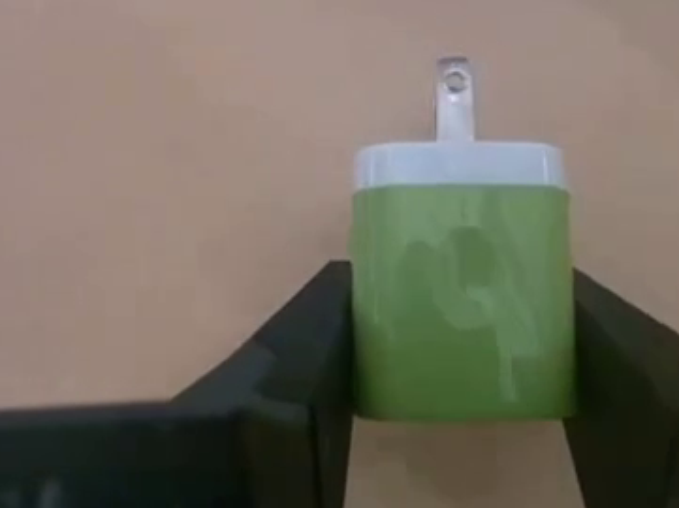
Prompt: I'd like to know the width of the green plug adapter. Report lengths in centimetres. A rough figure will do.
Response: 3

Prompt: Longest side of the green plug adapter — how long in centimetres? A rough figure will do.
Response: 6

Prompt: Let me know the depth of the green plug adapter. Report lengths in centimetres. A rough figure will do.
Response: 8

